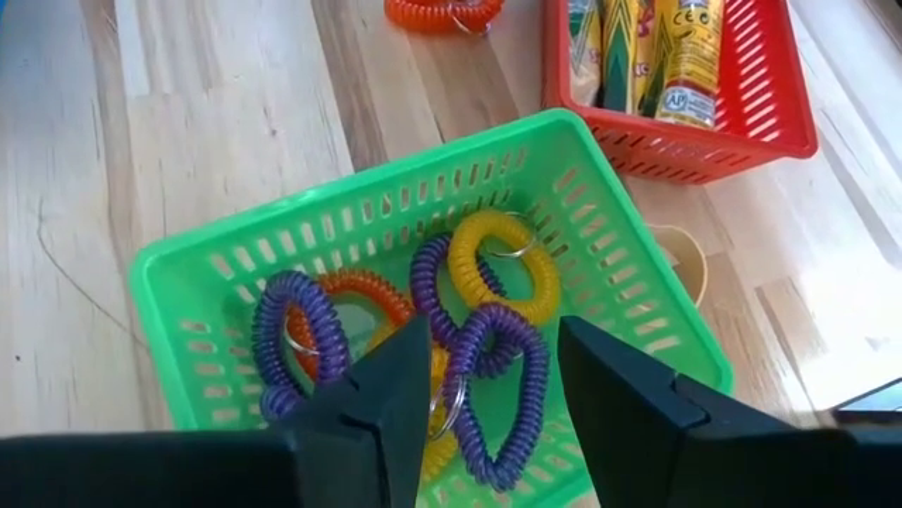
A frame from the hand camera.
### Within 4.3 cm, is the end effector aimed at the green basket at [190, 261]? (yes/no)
no

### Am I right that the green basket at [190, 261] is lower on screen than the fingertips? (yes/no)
no

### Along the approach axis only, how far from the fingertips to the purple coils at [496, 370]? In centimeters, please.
4.8 cm

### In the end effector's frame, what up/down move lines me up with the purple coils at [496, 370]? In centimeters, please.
4.4 cm down

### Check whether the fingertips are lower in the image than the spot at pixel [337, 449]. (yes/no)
no

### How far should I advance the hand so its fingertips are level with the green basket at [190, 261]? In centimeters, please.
2.8 cm

